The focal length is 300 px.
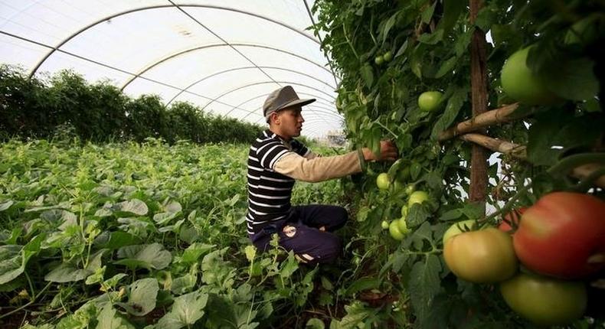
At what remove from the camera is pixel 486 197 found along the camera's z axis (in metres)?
0.94

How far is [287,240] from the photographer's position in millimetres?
1873

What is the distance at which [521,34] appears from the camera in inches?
24.2

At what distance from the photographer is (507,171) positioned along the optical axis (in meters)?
0.78

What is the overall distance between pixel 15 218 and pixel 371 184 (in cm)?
222

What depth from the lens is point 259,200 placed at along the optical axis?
201 centimetres

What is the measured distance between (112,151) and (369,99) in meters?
4.40

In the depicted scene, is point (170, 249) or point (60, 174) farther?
point (60, 174)

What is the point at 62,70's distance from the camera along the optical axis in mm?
6609

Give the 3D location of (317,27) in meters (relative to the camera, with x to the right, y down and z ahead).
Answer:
(0.11, -0.97, 2.13)

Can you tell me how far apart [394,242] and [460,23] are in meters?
0.98

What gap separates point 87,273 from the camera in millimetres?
1291

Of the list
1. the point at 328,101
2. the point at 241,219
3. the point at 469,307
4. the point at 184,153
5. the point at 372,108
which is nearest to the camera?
the point at 469,307

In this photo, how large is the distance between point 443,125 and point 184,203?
208 centimetres

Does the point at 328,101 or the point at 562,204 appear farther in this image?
the point at 328,101

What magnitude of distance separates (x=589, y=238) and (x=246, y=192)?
2944 millimetres

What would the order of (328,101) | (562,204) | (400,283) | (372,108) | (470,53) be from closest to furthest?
1. (562,204)
2. (470,53)
3. (400,283)
4. (372,108)
5. (328,101)

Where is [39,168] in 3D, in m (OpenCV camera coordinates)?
(-2.68, 0.04, 3.07)

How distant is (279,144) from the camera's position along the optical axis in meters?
1.92

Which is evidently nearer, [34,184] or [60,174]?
[34,184]

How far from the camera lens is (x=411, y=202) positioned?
1.01 m

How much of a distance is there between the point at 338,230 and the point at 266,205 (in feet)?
3.08

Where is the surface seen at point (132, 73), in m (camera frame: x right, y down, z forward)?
(-4.97, -2.66, 8.80)
